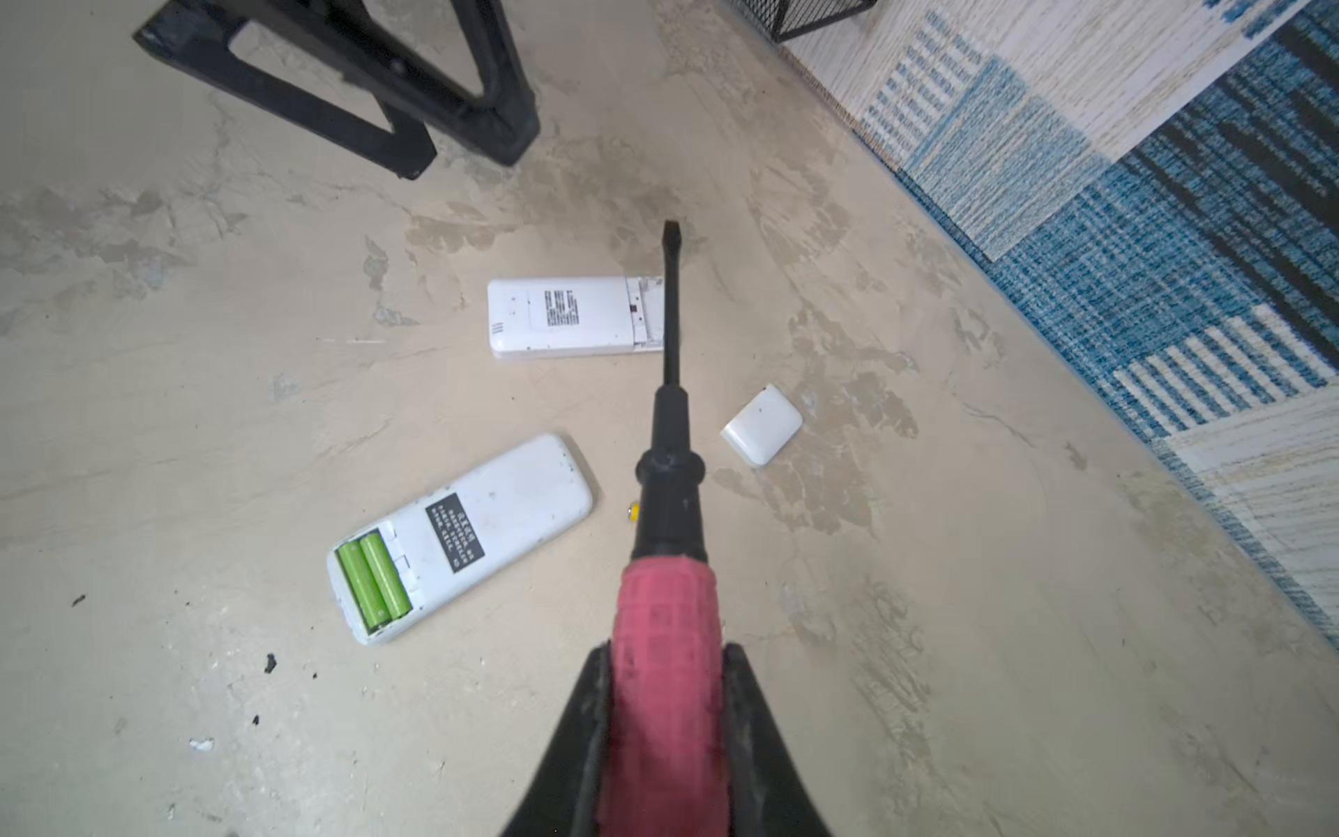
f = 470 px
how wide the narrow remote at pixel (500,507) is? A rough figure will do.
about 5 cm
